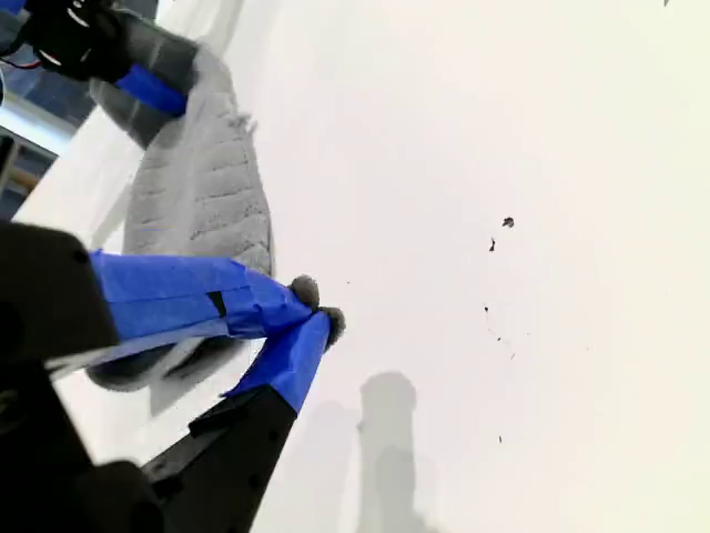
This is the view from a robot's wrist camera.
The spot at (626, 415) is less than 5.3 centimeters from camera, true? Write 1 for yes and 0 for no.
0
How much distance lies between the spot at (266, 113) and the spot at (331, 433), point to point? [centimetres]
Approximately 19.0 centimeters
Estimate, in the real 3D scene, the distance from the spot at (492, 70) to the spot at (501, 322). [centimetres]
Approximately 9.5 centimeters
